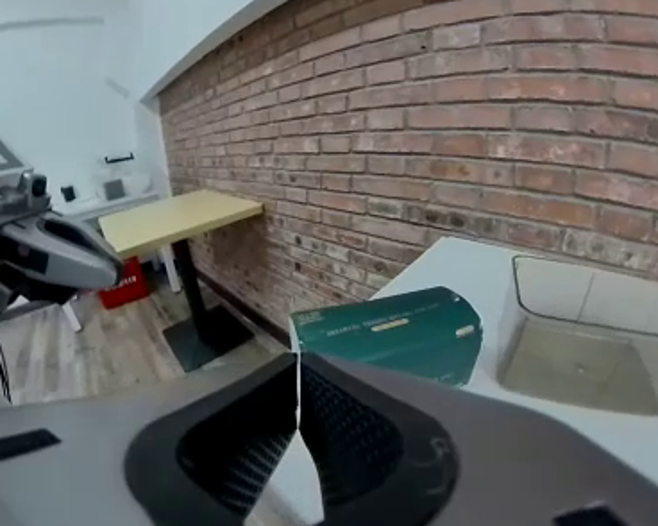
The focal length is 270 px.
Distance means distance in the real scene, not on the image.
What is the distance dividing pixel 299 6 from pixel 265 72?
26.9cm

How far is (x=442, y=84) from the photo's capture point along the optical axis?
20.02 inches

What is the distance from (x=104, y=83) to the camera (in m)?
1.360

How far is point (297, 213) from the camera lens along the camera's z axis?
0.972 meters

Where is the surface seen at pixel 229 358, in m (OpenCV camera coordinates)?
(-0.477, 0.479, 1.262)

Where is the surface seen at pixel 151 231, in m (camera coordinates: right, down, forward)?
(-0.624, -0.099, 0.833)

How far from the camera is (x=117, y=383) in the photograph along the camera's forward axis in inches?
40.71

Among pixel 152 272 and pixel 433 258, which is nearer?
pixel 433 258

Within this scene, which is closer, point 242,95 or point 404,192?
point 404,192

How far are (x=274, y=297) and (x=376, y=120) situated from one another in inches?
36.31

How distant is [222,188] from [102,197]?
0.808 meters

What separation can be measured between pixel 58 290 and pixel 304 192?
0.802m

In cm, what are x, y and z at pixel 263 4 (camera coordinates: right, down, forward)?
(-18.3, -78.8, 60.0)

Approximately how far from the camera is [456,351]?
8.96 inches

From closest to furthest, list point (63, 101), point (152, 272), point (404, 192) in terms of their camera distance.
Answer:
point (404, 192) → point (63, 101) → point (152, 272)

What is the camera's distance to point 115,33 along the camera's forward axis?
1255mm

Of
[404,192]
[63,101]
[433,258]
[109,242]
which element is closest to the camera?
[433,258]

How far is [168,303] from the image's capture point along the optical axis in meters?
1.669

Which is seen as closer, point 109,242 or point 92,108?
point 109,242

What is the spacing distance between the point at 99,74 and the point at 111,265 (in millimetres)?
2340

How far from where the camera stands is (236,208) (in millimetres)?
1053

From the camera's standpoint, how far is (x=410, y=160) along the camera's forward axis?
2.066ft

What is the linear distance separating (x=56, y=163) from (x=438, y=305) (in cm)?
243.6
